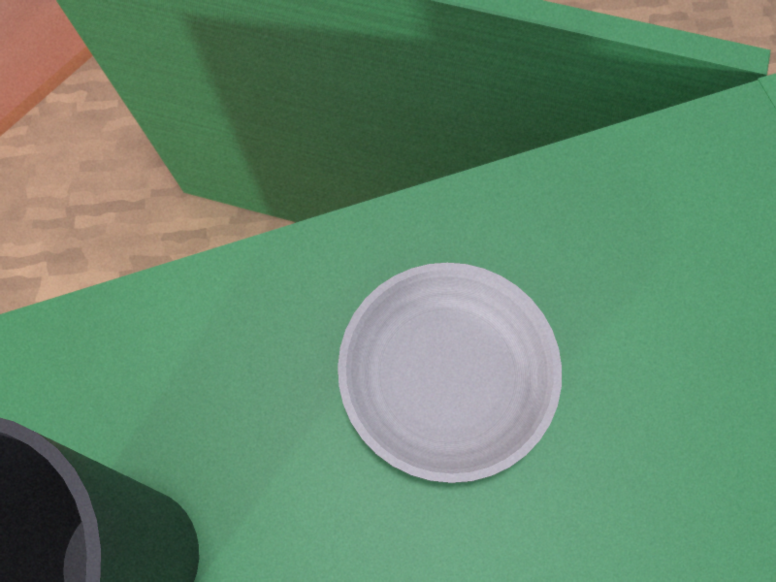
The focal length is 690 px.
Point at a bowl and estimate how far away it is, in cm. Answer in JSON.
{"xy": [449, 372], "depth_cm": 26.7}
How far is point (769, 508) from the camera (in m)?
0.252
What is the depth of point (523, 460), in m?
0.260
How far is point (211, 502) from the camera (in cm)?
25.8
